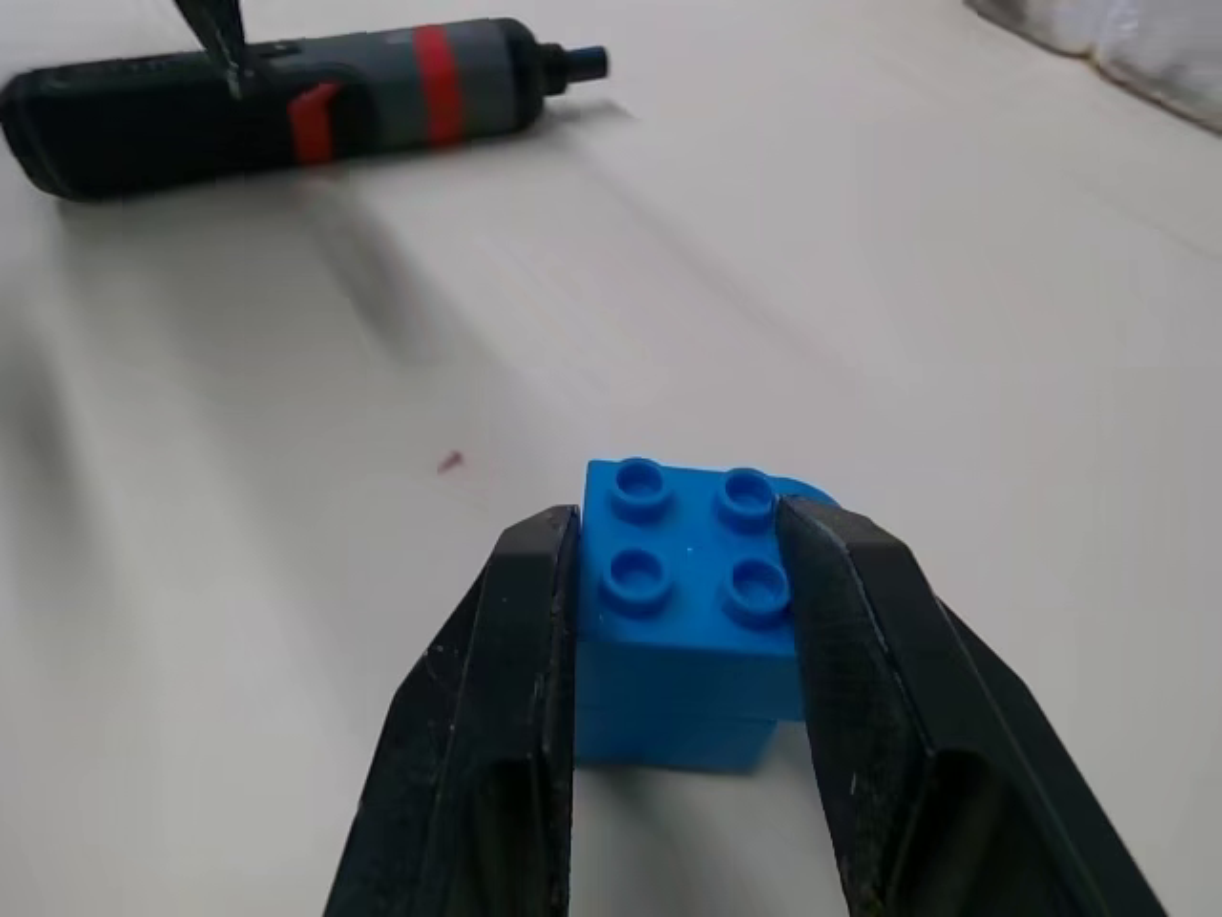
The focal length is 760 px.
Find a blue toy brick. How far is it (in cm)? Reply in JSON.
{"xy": [688, 602], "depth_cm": 9.5}
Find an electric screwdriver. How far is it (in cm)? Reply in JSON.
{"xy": [289, 106], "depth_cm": 21.2}
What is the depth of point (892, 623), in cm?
6.8
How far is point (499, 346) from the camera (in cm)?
18.5
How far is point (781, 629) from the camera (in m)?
0.092
